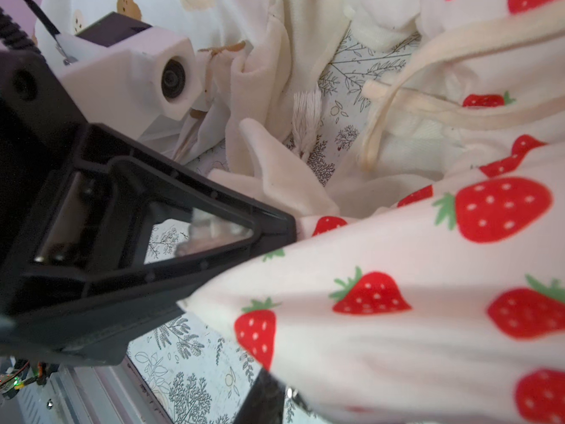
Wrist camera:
From the camera's point of view, which is nearer: pixel (99,230) or pixel (177,350)? -> pixel (99,230)
Work out how far pixel (144,115) is from the camera's viewpoint. Measure in meters. -> 0.15
pixel (293,83) vs pixel (142,107), which is further away -> pixel (293,83)
How far does the camera sit from pixel (475,157) in meters? -> 0.13
I want to know how far pixel (470,158) is from the camera. Measure in meters. -> 0.13
For the log: distance between pixel (470,158) and pixel (177,350) in meters? -> 0.26
Report the point-to-point distance between pixel (475,157) and pixel (144,115). Measure in meters. -> 0.16
